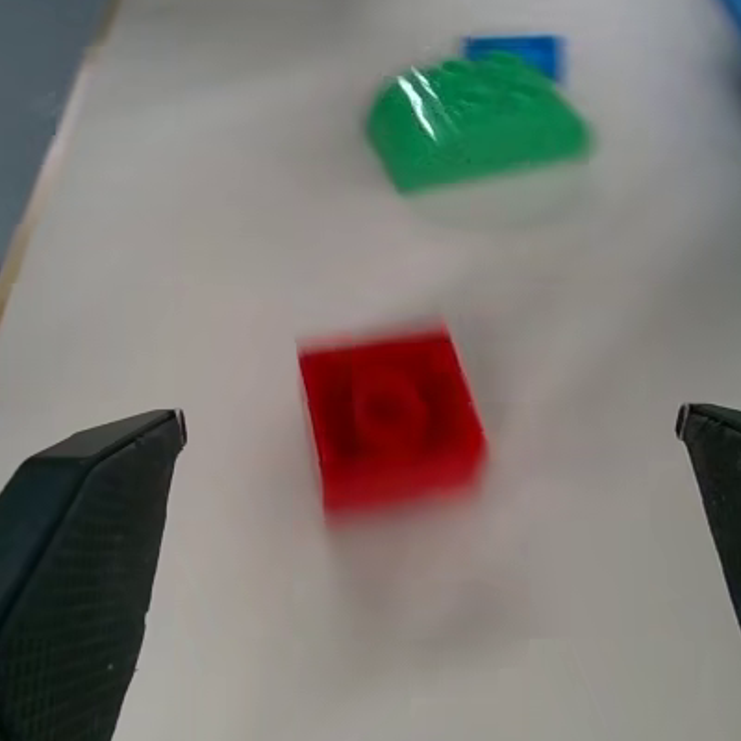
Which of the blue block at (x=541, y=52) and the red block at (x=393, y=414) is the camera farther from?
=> The blue block.
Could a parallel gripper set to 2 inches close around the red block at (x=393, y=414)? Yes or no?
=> Yes.
